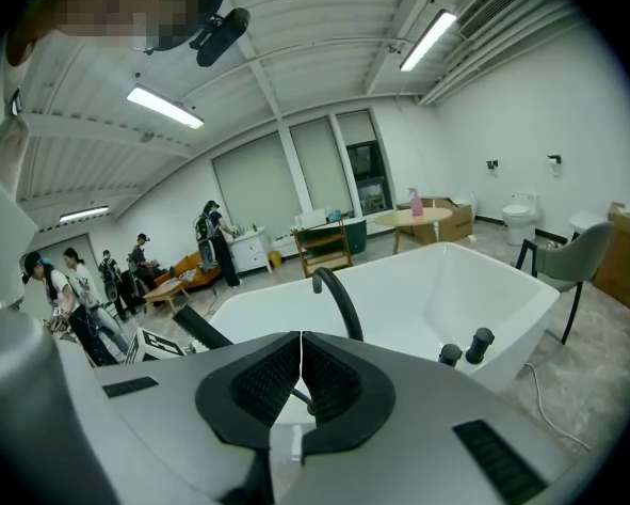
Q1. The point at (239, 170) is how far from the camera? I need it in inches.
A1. 111.1 inches

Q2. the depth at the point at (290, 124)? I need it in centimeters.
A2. 251.2 centimeters

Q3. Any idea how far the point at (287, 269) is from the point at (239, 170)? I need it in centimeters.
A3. 219.2 centimeters

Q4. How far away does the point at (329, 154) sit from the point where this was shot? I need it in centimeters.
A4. 283.0 centimeters

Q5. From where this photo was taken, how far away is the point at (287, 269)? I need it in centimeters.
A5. 275.4 centimeters

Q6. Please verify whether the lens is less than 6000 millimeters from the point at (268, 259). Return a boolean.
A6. True

